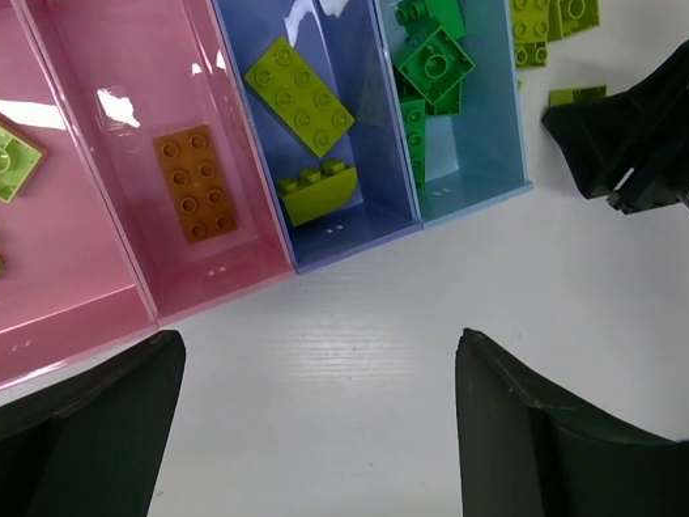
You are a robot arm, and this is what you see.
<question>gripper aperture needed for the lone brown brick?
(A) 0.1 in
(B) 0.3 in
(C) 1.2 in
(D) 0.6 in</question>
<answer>C</answer>
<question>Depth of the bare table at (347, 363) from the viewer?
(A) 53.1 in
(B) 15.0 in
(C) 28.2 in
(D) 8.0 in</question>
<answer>B</answer>
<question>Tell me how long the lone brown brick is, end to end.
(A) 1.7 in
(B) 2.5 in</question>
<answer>B</answer>
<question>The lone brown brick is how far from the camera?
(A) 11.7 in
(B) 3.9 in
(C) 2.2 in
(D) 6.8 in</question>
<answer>A</answer>
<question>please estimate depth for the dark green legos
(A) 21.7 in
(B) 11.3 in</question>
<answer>B</answer>
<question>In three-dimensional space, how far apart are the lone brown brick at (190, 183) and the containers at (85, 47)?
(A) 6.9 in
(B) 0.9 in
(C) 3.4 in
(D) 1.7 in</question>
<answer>C</answer>
